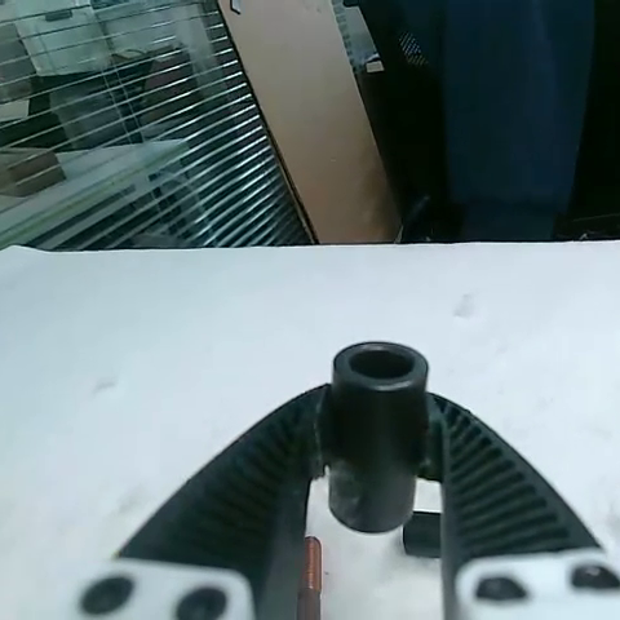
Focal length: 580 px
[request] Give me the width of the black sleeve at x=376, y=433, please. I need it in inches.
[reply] ~0.9 in
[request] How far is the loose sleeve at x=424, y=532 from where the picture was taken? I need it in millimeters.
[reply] ~222 mm
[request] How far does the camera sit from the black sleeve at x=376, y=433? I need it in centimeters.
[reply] ~11.9 cm
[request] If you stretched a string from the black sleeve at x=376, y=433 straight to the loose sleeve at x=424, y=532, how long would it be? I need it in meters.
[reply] ~0.121 m
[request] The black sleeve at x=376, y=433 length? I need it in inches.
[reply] ~1.7 in
